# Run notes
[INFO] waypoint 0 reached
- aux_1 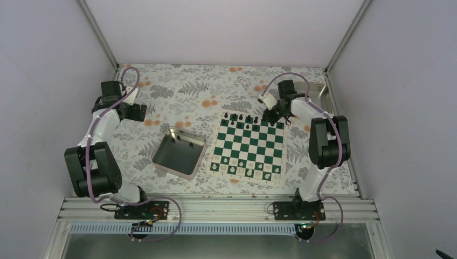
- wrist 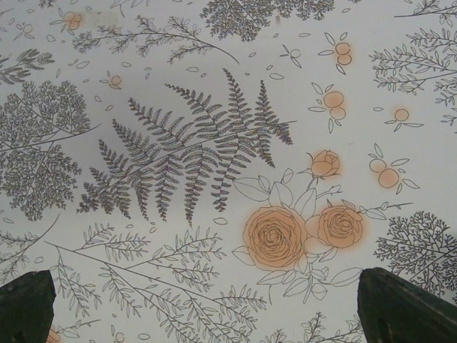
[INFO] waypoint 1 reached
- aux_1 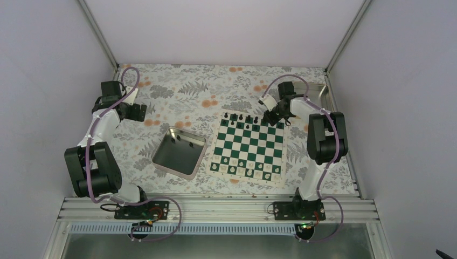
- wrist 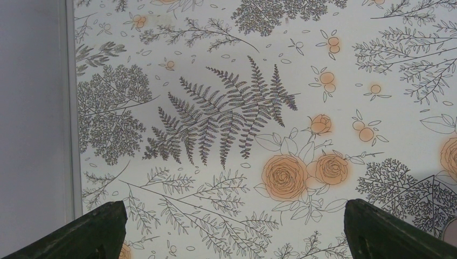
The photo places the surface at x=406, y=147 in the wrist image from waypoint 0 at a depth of 215 mm.
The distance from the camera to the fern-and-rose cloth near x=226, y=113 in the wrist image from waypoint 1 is 226 mm.
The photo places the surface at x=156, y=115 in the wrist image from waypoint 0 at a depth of 230 mm.
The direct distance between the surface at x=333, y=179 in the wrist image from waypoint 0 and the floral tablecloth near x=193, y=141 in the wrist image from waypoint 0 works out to 95 mm.
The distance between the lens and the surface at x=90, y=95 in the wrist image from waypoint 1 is 253 mm.
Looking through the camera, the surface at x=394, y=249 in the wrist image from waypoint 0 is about 206 mm away.
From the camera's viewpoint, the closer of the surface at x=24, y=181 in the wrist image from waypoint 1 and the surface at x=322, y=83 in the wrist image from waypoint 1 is the surface at x=322, y=83 in the wrist image from waypoint 1.
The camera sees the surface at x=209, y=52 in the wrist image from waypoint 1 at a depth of 239 mm.
